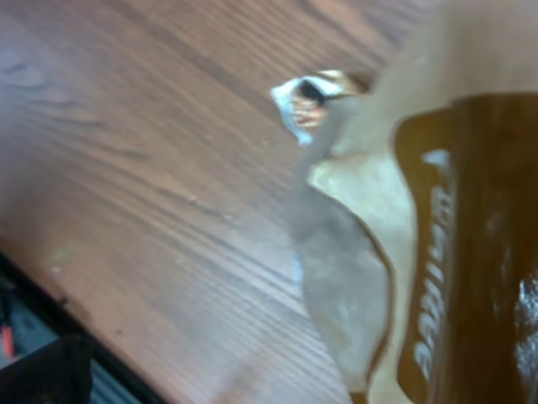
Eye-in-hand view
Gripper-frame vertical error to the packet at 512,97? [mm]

Go 42 millimeters up.

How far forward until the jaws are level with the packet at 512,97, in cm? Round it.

The packet at 512,97 is 14 centimeters ahead.

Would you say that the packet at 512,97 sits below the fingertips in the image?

No.

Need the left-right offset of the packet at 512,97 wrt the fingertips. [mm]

From here, 115 millimeters to the right.

